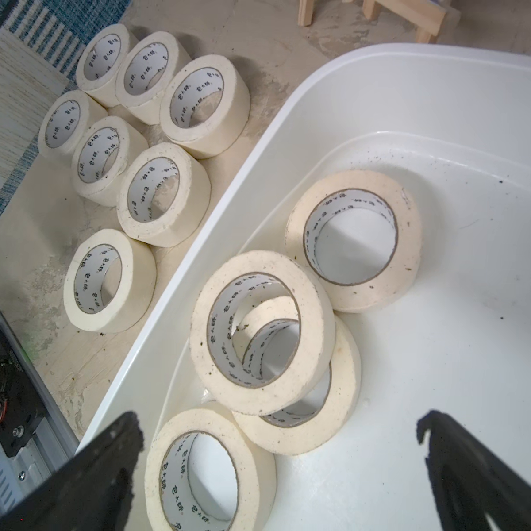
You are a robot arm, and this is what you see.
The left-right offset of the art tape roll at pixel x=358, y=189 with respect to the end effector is 64 mm to the right.
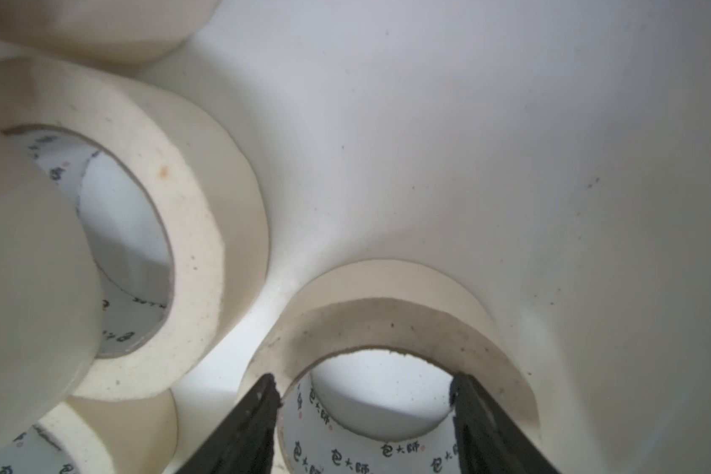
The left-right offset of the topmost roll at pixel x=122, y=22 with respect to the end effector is 83 mm to the left.
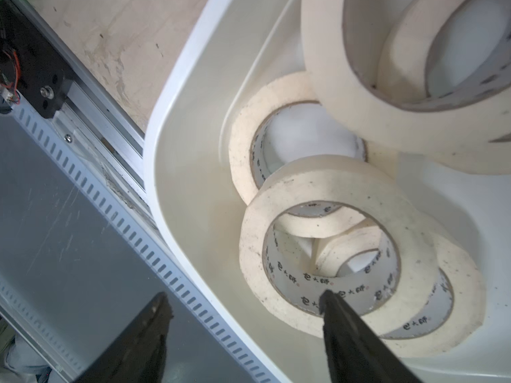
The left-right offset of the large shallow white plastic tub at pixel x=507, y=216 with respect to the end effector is 193 mm to the right.
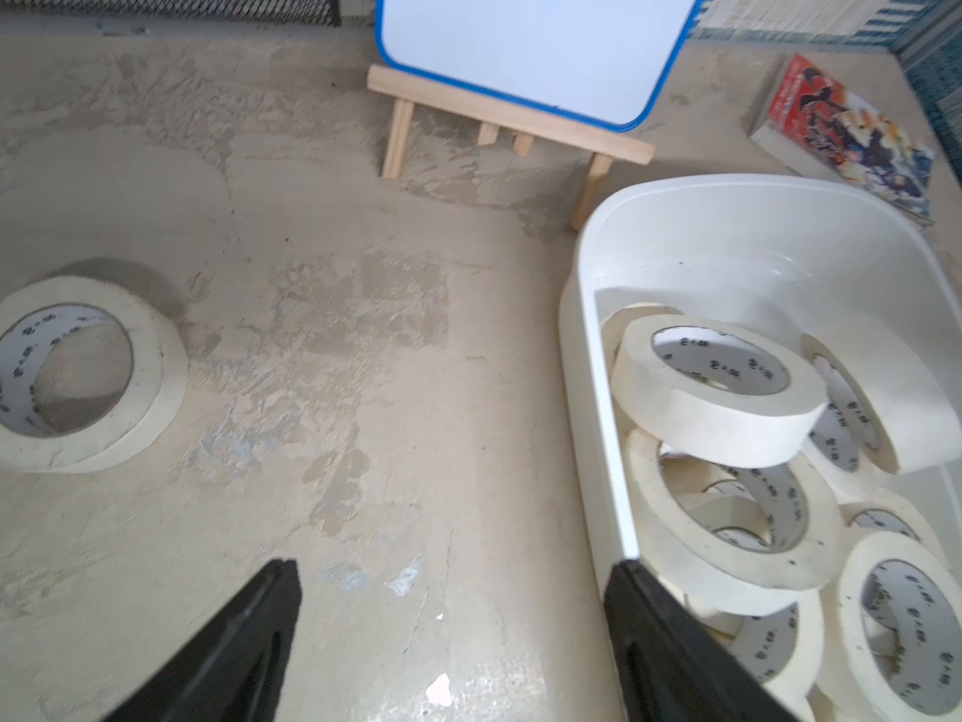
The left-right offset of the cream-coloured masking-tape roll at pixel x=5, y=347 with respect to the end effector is 278 mm to the left.
